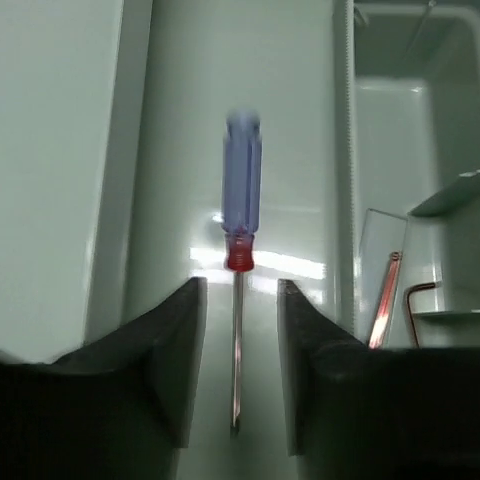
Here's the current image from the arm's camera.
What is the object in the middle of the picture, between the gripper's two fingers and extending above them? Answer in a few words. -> A screwdriver
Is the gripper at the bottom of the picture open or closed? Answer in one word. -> Open
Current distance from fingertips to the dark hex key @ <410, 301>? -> 27 centimeters.
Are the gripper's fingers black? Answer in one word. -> Yes
